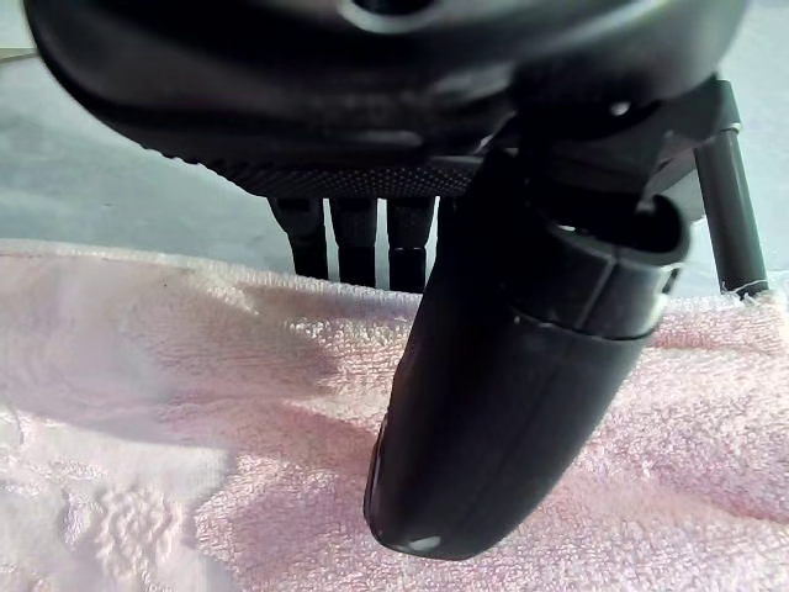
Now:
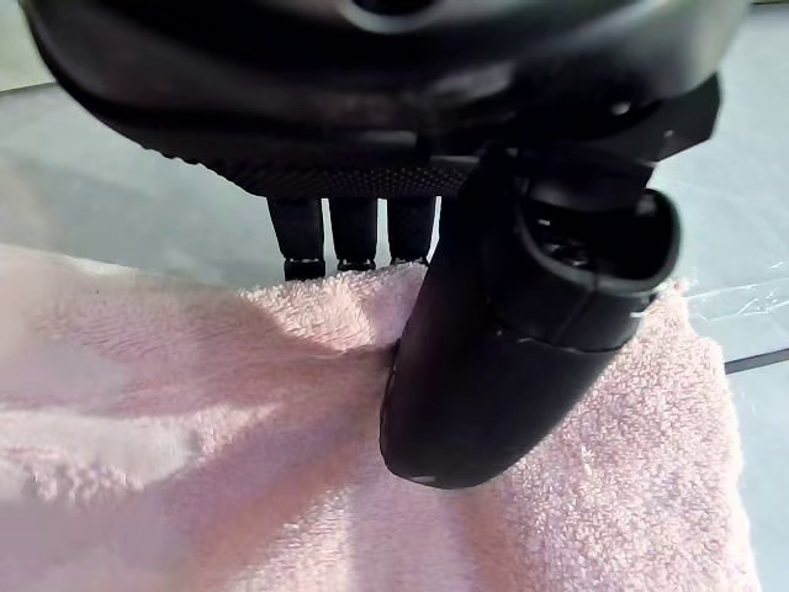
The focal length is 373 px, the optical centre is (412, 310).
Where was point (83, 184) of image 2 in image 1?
hidden
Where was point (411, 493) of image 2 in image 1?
hidden
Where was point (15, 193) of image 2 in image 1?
hidden
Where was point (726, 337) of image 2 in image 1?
out of view
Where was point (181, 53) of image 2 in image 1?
on the gripper
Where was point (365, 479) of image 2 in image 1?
hidden
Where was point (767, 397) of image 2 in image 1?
out of view
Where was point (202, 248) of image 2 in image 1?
hidden
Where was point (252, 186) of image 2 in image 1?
on the gripper
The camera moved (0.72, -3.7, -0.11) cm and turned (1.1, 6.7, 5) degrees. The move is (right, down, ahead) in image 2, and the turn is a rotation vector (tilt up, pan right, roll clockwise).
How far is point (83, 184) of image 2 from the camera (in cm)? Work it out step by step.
In image 1: hidden, so can't triangulate
Estimated depth ≈ 18.2 cm
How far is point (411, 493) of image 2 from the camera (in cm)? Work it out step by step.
In image 1: hidden, so can't triangulate
Estimated depth ≈ 10.3 cm
